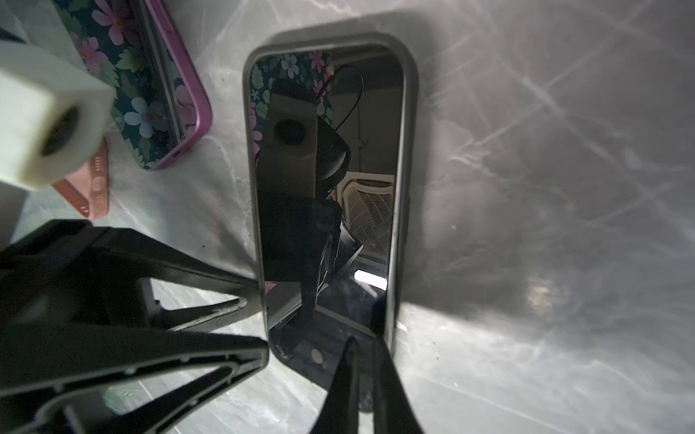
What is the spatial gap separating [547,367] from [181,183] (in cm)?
20.4

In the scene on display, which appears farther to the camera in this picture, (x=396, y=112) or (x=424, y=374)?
(x=424, y=374)

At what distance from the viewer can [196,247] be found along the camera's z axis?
0.533 ft

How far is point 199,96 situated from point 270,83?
1.63 inches

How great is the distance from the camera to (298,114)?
0.10m

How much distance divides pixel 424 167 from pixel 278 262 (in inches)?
3.47

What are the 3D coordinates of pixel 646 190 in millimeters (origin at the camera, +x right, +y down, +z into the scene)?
(81, -5, 69)

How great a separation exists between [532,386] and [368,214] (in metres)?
0.09

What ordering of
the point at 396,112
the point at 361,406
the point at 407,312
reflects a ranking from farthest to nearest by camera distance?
the point at 407,312 > the point at 396,112 > the point at 361,406

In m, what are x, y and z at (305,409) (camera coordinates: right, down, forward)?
(-0.038, 0.125, 0.162)

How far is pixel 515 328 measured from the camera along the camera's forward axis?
94 mm

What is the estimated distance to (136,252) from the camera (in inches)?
4.50

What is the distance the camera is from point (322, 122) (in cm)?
10.1

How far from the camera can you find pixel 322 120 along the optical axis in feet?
0.33

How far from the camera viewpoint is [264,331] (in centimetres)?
15.6

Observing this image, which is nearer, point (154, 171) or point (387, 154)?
point (387, 154)

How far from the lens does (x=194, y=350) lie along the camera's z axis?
9.4 cm
